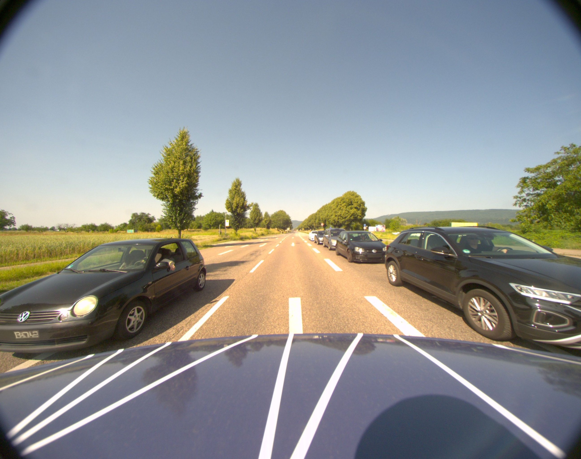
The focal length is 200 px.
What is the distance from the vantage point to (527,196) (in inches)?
978

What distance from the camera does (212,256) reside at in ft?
45.3

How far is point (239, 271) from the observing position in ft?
28.0

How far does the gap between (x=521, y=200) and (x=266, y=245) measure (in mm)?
32355

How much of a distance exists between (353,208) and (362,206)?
3.20 meters

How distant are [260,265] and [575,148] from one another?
3269 centimetres

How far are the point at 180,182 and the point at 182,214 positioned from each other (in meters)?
2.85

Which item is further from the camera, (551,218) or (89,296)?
(551,218)

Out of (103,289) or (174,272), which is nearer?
(103,289)

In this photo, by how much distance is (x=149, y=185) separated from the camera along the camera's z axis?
17.8 metres

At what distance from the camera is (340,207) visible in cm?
7805

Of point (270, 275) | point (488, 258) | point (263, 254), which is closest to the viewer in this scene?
point (488, 258)

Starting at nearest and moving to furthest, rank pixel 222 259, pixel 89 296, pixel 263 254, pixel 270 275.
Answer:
pixel 89 296 < pixel 270 275 < pixel 222 259 < pixel 263 254

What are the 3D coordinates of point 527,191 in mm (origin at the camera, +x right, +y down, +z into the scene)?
(27769, -4738, 23998)

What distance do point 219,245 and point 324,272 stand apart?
1861cm

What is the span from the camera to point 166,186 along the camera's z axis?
17270 millimetres

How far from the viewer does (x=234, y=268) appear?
30.1 feet

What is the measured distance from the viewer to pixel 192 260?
5126mm

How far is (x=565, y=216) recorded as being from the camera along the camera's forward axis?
66.8 feet

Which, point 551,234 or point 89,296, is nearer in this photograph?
point 89,296

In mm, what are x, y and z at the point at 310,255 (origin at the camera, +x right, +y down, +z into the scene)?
(1216, 1510, 13024)

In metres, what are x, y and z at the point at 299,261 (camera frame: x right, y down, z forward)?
(0.40, 1.54, 10.49)

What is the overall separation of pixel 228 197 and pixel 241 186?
3312 mm
